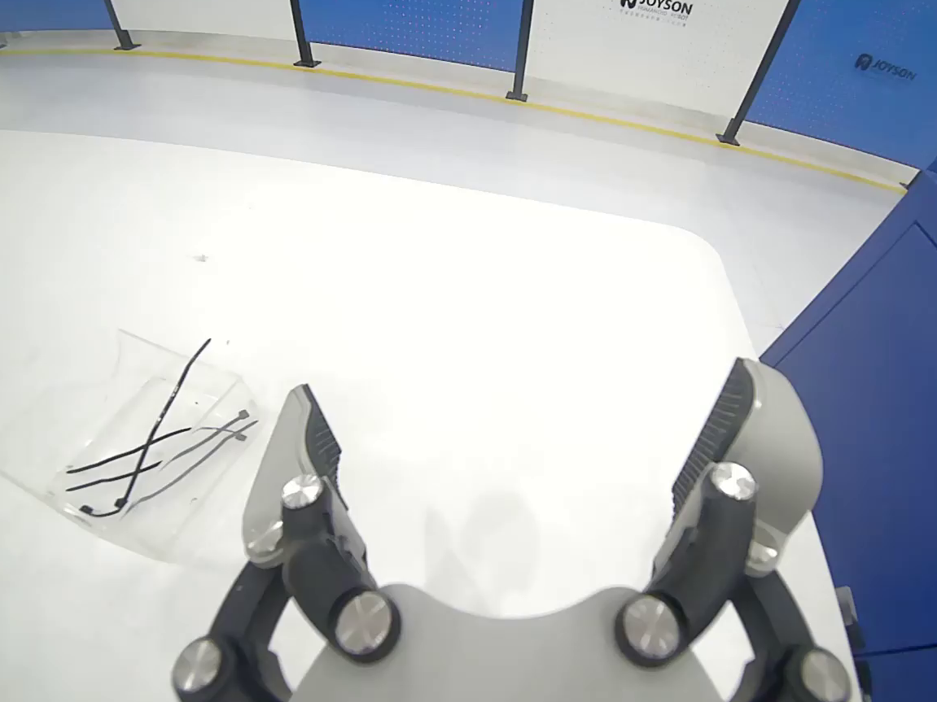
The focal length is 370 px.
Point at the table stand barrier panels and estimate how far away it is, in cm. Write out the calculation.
Location: (412, 6)
Edge pixels: (301, 10), (521, 10)
Size in pixels = 521 − 301 = 220 px
Real size ≈ 126.3 cm
Distance from the camera = focal length × real size / size in pixels = 370 × 126.3 / 220 = 212.4 cm
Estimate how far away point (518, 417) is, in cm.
27.4
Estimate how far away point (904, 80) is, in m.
1.837
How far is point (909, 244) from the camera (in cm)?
25.1
